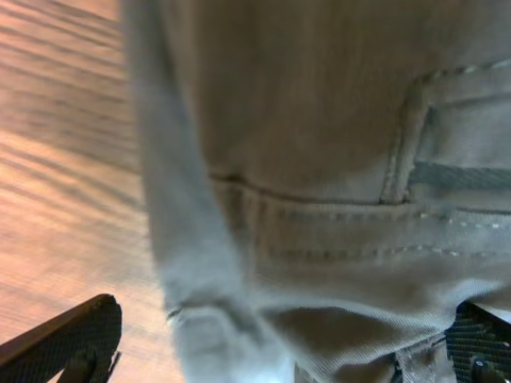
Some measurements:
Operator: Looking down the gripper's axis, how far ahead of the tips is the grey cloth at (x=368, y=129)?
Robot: 16 millimeters
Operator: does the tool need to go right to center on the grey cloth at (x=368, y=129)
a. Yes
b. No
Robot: a
